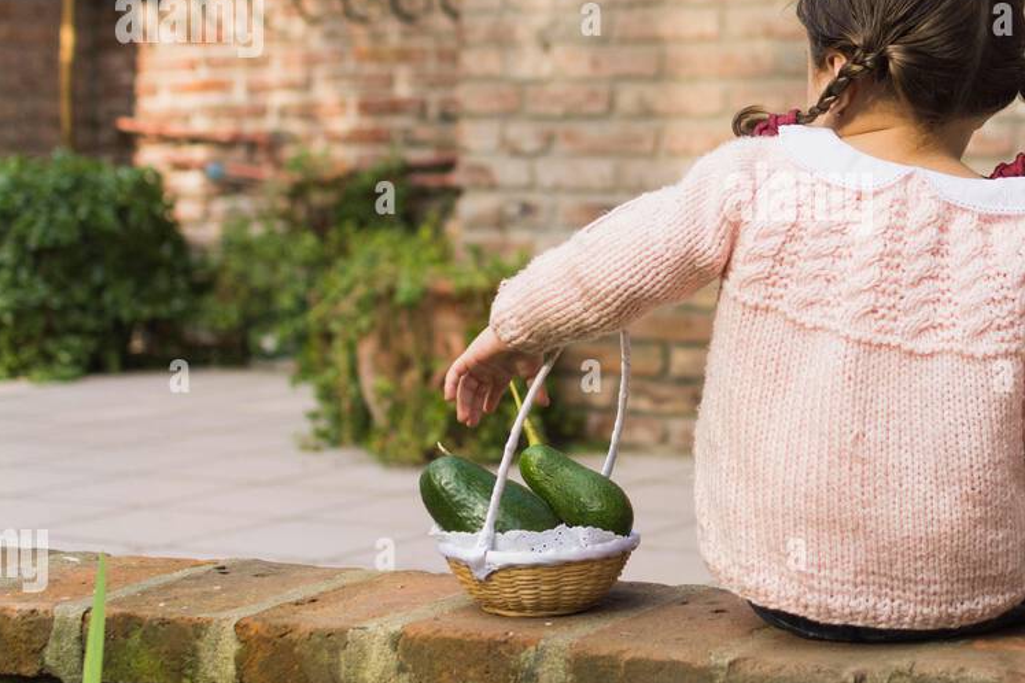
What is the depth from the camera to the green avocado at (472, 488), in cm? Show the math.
Edge pixels: (422, 501), (549, 506)
Physical size across the line of sight ≈ 15.7 cm
Size in the image = √((549 - 422)² + (506 - 501)²) = 127 px
Focal length ≈ 2210 px
Depth = focal length · physical size / size in the image = 2210 · 15.7 / 127 = 273.2 cm
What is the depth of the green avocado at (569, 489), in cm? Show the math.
Edge pixels: (518, 465), (633, 523)
Physical size across the line of sight ≈ 16.0 cm
Size in the image = √((633 - 518)² + (523 - 465)²) = 129 px
Depth = focal length · physical size / size in the image = 2210 · 16.0 / 129 = 274.1 cm
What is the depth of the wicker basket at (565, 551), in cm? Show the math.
Edge pixels: (628, 336), (470, 598)
Physical size across the line of sight ≈ 36.5 cm
Size in the image = √((628 - 470)² + (598 - 336)²) = 306 px
Depth = focal length · physical size / size in the image = 2210 · 36.5 / 306 = 263.6 cm
